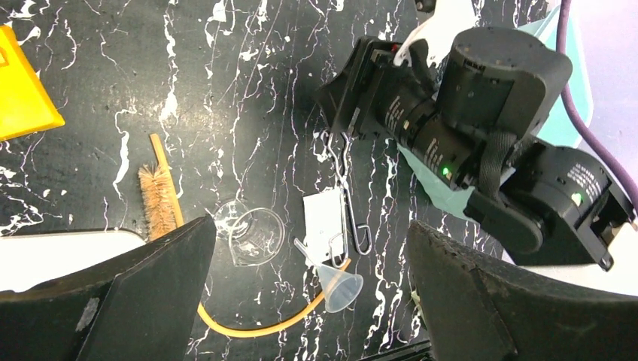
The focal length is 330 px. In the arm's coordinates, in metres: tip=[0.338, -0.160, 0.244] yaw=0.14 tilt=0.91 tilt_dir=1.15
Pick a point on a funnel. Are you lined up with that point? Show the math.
Funnel: at (341, 283)
Going straight down, the gripper lands at: (186, 173)
Offset right in the image ≈ 0.187 m
Offset up in the image ≈ -0.162 m
Image right, in the arm's axes = (cos(yaw), sin(yaw)) = (cos(0.14), sin(0.14)) = (0.990, 0.140)
Image up, in the arm's axes = (-sin(yaw), cos(yaw)) = (-0.140, 0.990)
Move = offset right × image right + offset up × image up = 0.187 × (0.990, 0.140) + (-0.162) × (-0.140, 0.990) = (0.208, -0.134) m
Target = tip + move = (0.338, -0.160) + (0.208, -0.134) = (0.546, -0.294) m
Distance to move = √(0.208² + (-0.134)²) = 0.247 m
Lined up (within 0.02 m)? 0.247 ≥ 0.02, so no
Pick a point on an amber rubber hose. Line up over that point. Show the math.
Amber rubber hose: at (242, 334)
Going straight down, the gripper lands at: (186, 173)
Offset right in the image ≈ 0.053 m
Offset up in the image ≈ -0.200 m
Image right, in the arm's axes = (cos(yaw), sin(yaw)) = (cos(0.14), sin(0.14)) = (0.990, 0.140)
Image up, in the arm's axes = (-sin(yaw), cos(yaw)) = (-0.140, 0.990)
Move = offset right × image right + offset up × image up = 0.053 × (0.990, 0.140) + (-0.200) × (-0.140, 0.990) = (0.080, -0.191) m
Target = tip + move = (0.338, -0.160) + (0.080, -0.191) = (0.418, -0.351) m
Distance to move = √(0.080² + (-0.191)²) = 0.207 m
Lined up already (within 0.02 m)? 0.207 ≥ 0.02, so no
